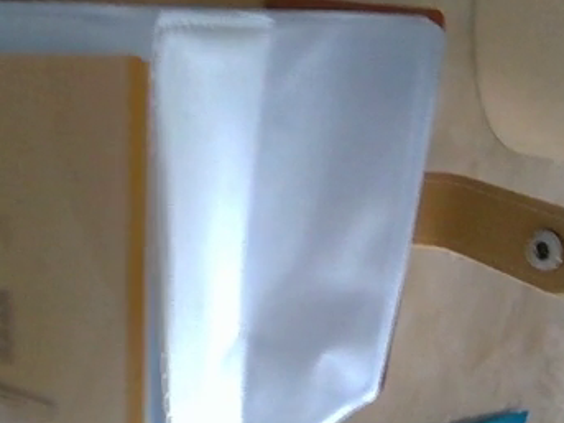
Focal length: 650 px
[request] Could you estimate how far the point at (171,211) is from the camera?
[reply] 0.101 m
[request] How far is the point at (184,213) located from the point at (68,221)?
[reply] 0.022 m
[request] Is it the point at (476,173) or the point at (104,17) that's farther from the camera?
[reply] The point at (476,173)
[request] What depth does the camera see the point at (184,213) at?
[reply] 0.104 m
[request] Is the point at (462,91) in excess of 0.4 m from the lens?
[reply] No
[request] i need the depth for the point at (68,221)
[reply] 0.087 m
